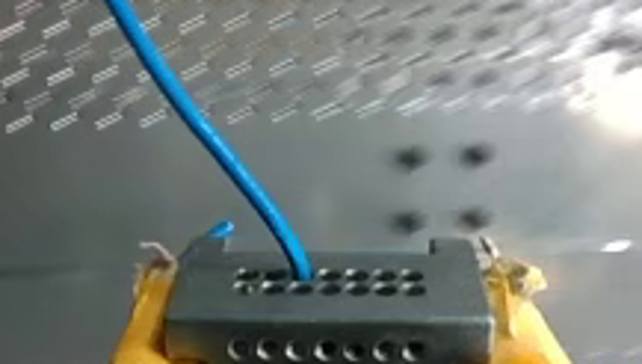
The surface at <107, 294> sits 449mm from the camera.
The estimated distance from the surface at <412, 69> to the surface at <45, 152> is 182mm.
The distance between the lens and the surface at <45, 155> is 438mm.
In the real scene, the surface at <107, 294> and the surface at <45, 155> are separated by 75mm, point to point.
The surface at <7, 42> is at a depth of 429mm.
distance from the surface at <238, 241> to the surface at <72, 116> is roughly 99mm
